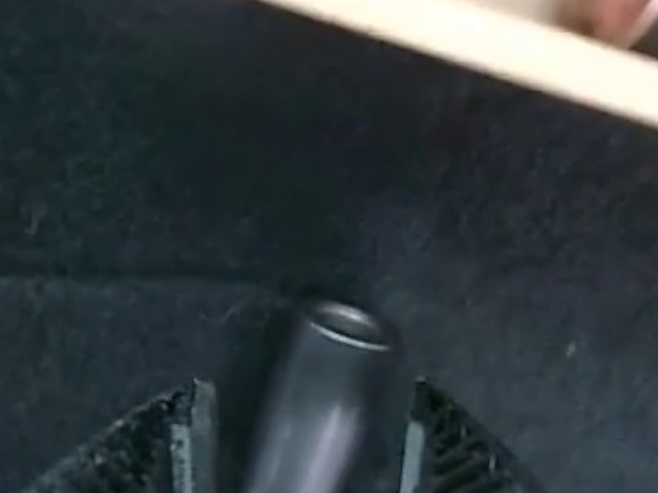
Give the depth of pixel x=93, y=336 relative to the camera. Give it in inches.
Somewhere near 6.0 in.
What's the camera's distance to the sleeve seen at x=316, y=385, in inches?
Estimated at 5.2 in.
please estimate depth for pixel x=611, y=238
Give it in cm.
Depth: 14.2 cm.
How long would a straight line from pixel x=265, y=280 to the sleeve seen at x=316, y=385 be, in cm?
That's roughly 2.5 cm.
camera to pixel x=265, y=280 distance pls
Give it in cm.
Approximately 14.8 cm.
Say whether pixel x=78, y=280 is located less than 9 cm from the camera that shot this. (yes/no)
No
